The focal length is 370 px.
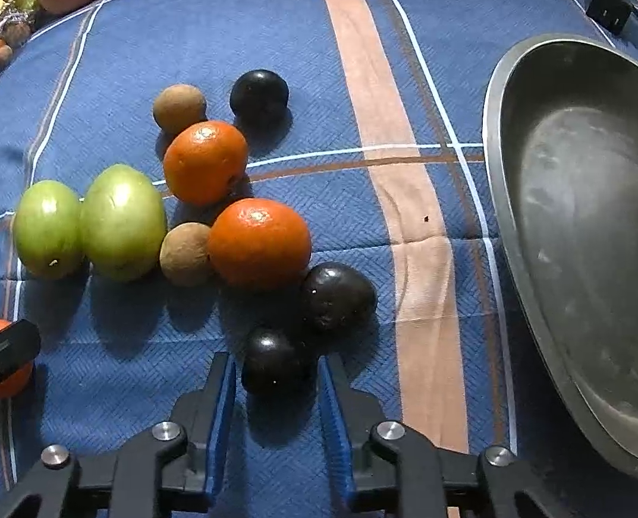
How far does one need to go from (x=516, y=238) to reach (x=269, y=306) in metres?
0.095

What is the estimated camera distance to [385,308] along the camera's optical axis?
0.138 meters

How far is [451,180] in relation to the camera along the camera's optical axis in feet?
0.502

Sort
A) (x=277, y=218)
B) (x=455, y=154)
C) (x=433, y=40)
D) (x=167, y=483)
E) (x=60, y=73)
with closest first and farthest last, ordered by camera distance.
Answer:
(x=167, y=483) < (x=277, y=218) < (x=455, y=154) < (x=433, y=40) < (x=60, y=73)

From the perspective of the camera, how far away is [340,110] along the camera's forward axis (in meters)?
0.166

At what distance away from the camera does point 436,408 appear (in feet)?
0.409

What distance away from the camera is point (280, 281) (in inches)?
4.95

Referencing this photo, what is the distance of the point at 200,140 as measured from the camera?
0.428 feet

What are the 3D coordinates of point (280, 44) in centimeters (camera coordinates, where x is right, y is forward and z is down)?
(-1.8, 18.4, -12.4)

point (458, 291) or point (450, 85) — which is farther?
point (450, 85)

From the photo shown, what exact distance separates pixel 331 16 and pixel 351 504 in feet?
0.777

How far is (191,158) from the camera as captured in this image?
0.129 metres

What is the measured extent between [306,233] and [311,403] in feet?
0.204

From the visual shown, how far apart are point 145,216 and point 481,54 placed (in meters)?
0.203

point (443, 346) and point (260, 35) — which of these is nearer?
point (443, 346)

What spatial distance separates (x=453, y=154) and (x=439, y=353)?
89 millimetres

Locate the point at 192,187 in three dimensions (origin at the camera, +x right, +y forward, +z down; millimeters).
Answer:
(-49, 135, -28)

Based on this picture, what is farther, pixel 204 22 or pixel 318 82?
pixel 204 22

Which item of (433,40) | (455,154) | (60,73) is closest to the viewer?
(455,154)

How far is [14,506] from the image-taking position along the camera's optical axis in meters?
0.039

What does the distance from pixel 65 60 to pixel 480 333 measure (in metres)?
0.333

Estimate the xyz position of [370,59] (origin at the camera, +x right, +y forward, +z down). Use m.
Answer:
(0.031, 0.176, -0.108)

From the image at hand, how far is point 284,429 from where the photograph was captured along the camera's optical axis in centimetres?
12.5
